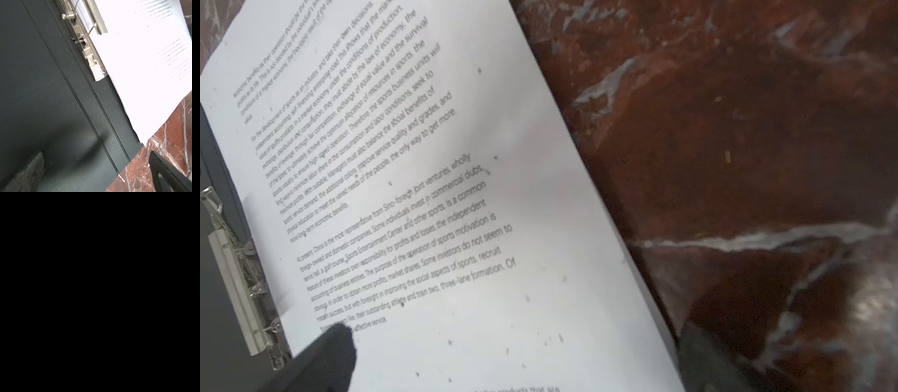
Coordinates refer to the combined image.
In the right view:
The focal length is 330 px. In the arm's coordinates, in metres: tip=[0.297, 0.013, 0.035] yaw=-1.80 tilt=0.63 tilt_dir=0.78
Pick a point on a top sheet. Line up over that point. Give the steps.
Top sheet: at (462, 170)
Spot straight below the gripper: (543, 298)
Gap right in the image ≈ -0.034 m
Gap up in the image ≈ 0.039 m
Image right, in the arm's axes = (cos(yaw), sin(yaw)) = (cos(-1.80), sin(-1.80)) = (-0.227, -0.974)
Image up, in the arm's axes = (-sin(yaw), cos(yaw)) = (0.974, -0.227)
Move = gap right × image right + gap up × image up = -0.034 × (-0.227, -0.974) + 0.039 × (0.974, -0.227) = (0.046, 0.024) m
Goal = tip + move = (0.297, 0.013) + (0.046, 0.024) = (0.343, 0.037) m
Distance to move = √(0.046² + 0.024²) = 0.052 m
Lined up before the move (within 0.02 m)? 0.052 ≥ 0.02, so no
